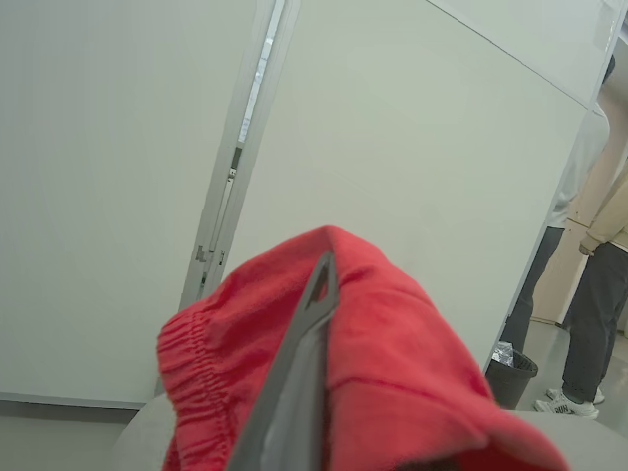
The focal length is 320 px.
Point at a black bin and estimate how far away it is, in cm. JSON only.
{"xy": [507, 378], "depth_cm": 118.5}
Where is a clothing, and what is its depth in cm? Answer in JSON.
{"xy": [517, 326], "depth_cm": 136.2}
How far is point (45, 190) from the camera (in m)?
0.629
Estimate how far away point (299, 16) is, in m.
0.711
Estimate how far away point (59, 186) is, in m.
0.636
